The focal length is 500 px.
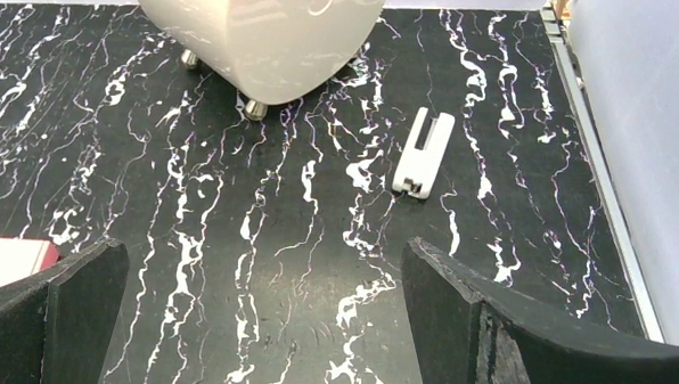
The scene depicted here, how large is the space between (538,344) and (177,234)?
0.434 meters

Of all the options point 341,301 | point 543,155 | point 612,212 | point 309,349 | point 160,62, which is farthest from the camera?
point 160,62

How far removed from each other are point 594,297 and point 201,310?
0.341 m

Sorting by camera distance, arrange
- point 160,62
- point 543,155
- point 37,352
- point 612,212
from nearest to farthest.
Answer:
1. point 37,352
2. point 612,212
3. point 543,155
4. point 160,62

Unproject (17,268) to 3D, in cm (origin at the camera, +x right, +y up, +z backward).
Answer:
(-28.5, -6.8, -40.7)

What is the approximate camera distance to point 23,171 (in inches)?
19.73

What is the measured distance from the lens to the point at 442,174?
0.520 metres

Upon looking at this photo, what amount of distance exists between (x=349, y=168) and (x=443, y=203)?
0.332ft

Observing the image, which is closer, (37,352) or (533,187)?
(37,352)

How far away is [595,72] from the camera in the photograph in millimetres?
622

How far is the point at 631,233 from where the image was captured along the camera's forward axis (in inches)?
19.36

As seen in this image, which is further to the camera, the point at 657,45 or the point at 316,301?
the point at 657,45

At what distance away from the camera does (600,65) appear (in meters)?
0.614

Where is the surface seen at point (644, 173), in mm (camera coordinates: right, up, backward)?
(296, 18, -514)

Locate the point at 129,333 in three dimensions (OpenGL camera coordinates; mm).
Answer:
(-181, -122, -407)

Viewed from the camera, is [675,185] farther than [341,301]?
Yes

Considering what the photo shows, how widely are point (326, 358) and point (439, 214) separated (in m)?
0.178

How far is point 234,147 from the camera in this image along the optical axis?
532mm

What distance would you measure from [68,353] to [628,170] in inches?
21.78

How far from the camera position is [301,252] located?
0.461m

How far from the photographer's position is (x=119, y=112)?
21.91 inches

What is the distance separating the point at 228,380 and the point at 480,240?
0.259 m

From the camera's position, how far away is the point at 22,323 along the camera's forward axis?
84mm
